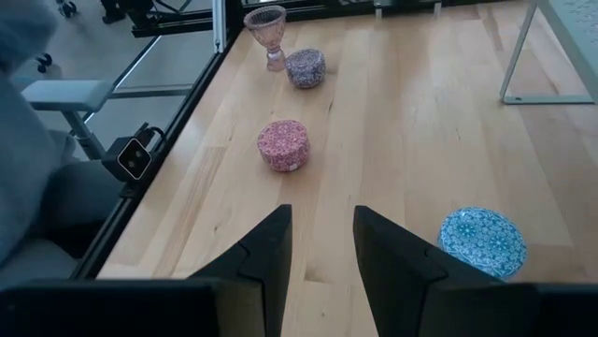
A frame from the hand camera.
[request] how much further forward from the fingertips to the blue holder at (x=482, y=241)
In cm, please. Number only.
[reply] 11.2
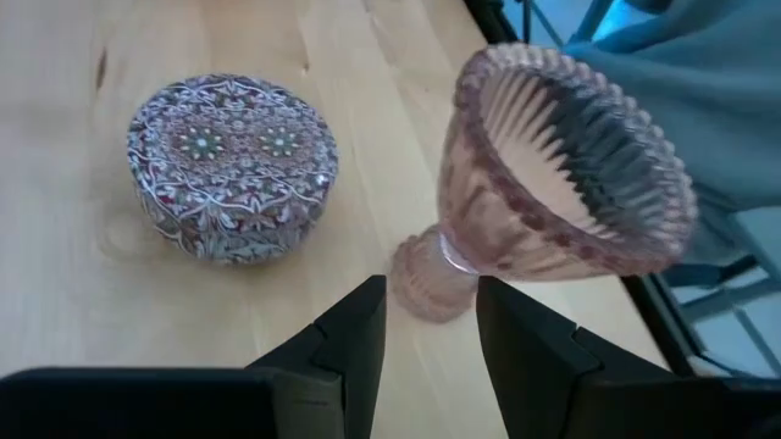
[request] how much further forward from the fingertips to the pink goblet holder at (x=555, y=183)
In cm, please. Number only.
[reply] 2.3
